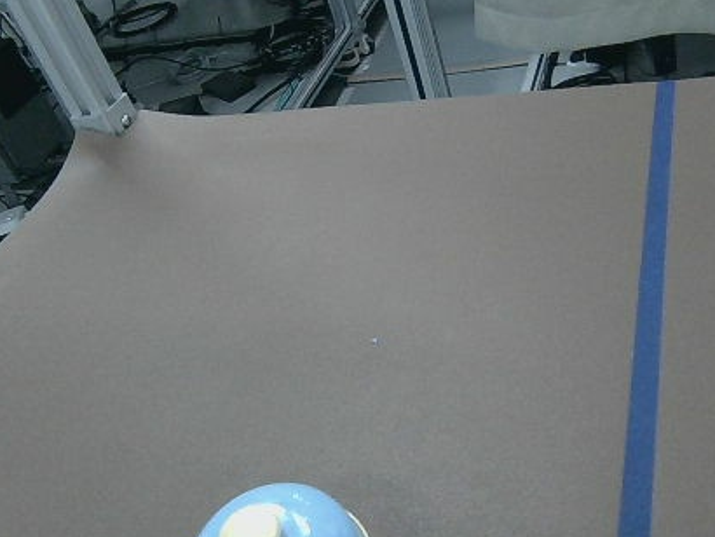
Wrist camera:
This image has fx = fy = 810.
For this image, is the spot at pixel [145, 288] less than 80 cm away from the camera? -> Yes
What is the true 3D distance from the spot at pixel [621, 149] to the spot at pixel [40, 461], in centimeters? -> Roughly 32.9 cm.
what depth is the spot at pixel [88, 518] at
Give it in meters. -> That's 0.343 m.
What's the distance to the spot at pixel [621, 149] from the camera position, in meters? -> It's roughly 0.430 m from the lens.
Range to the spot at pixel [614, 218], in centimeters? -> Roughly 39.0 cm.
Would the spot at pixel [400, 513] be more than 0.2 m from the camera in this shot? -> Yes
